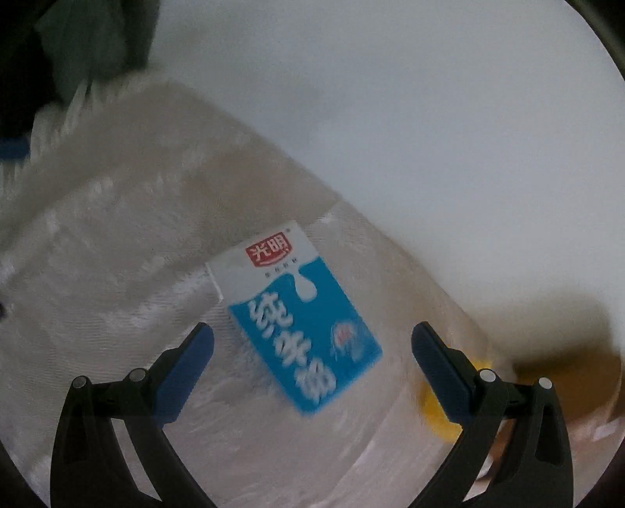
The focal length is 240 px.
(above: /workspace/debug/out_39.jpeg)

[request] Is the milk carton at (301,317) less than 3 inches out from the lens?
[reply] No
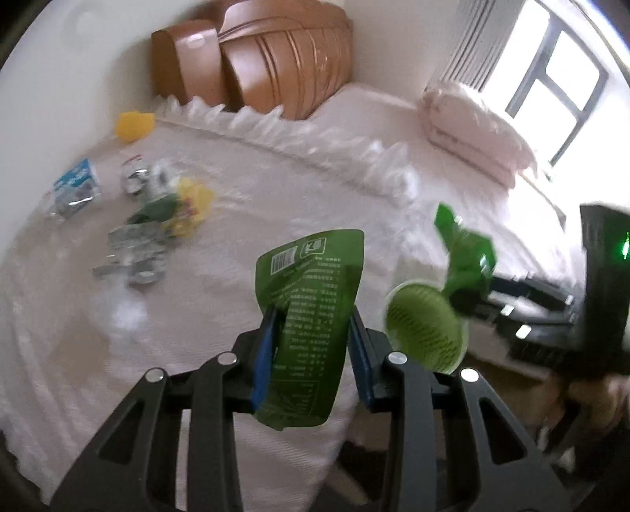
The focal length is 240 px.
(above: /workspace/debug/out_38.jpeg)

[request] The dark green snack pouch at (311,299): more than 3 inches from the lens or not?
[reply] Yes
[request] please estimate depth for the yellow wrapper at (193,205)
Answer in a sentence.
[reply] Its depth is about 8.8 inches.
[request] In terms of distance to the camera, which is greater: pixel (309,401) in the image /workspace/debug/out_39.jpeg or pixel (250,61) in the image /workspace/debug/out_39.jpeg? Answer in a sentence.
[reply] The more distant is pixel (250,61) in the image /workspace/debug/out_39.jpeg.
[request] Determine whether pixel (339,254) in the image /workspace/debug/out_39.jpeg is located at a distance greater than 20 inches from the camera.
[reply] No
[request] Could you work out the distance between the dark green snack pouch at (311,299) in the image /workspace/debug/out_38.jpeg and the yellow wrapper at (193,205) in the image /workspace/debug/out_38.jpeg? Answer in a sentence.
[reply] That's roughly 7.3 inches.
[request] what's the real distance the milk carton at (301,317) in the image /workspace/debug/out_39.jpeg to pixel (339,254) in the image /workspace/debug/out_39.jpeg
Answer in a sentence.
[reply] My estimate is 3.2 inches.
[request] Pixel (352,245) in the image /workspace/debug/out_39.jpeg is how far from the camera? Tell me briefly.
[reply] About 7.8 inches from the camera.
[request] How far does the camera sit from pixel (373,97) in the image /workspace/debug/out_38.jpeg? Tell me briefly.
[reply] 48.8 inches, roughly.
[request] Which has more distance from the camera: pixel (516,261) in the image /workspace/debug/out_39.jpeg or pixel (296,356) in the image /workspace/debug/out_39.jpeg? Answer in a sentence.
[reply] Pixel (516,261) in the image /workspace/debug/out_39.jpeg is the more distant one.
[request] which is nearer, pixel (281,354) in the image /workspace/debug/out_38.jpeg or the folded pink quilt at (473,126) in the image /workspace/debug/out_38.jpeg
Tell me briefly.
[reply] pixel (281,354) in the image /workspace/debug/out_38.jpeg
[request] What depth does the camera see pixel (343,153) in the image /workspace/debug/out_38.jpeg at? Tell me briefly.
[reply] 12.7 inches from the camera.
